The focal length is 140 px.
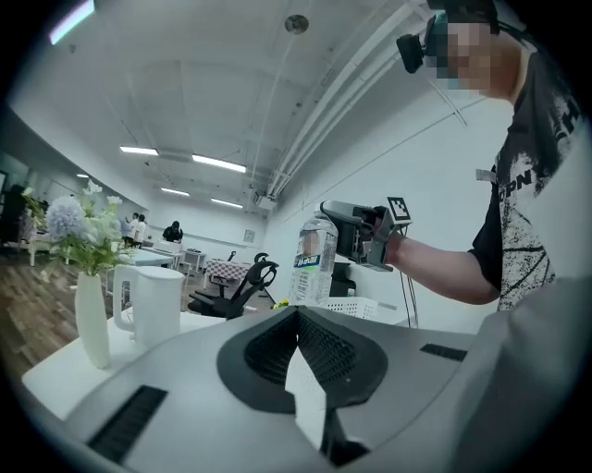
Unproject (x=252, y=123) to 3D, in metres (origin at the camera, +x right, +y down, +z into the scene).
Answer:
(-0.917, -2.410, 2.375)

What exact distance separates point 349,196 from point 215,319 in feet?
5.245

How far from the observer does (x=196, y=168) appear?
379.9 centimetres

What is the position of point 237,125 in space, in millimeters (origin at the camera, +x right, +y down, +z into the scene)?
(-1272, -2458, 2419)

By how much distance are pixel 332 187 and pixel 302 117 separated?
1607mm

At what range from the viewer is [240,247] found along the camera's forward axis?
585.3 centimetres

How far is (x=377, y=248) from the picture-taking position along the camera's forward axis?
24.0cm

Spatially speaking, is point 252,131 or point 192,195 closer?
point 252,131

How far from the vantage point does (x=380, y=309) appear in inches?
17.59

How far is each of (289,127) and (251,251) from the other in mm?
4947

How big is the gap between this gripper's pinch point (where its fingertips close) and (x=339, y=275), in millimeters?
1192

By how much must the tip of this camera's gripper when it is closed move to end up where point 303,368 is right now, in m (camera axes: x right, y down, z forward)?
(0.016, 0.337, 0.218)

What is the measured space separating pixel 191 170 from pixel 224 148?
186.6 cm

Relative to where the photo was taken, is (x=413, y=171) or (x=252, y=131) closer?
(x=413, y=171)

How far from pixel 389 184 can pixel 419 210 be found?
0.365 meters

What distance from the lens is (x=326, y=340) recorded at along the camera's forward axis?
2.91 inches

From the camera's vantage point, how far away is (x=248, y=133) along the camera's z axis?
264.5 centimetres

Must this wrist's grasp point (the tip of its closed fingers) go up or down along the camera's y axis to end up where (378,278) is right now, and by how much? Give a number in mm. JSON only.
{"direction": "down", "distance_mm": 260}

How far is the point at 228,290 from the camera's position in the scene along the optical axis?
3.547m

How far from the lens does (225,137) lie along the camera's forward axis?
9.018 feet

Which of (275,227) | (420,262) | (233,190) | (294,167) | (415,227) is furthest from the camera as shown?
(233,190)

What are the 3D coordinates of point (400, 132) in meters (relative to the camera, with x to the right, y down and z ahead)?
(0.931, -0.947, 0.899)

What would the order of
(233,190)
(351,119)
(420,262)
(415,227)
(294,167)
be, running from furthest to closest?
(233,190), (294,167), (351,119), (415,227), (420,262)

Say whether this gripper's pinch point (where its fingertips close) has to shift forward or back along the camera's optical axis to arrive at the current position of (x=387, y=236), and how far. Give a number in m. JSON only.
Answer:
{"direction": "forward", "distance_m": 0.119}

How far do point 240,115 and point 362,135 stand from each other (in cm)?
242.1

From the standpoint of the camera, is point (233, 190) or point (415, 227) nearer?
point (415, 227)

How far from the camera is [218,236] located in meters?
5.534
